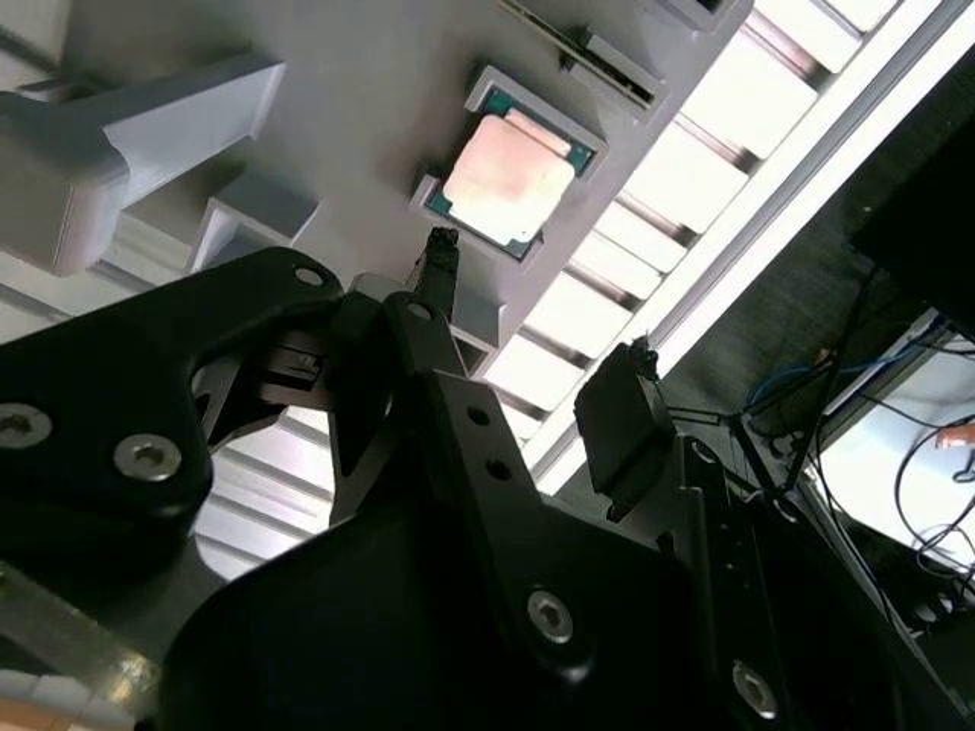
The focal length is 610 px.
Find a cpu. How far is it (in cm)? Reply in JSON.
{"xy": [506, 174], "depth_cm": 24.0}
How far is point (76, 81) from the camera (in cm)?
23.1
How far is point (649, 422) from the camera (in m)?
0.129
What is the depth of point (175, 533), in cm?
6.3
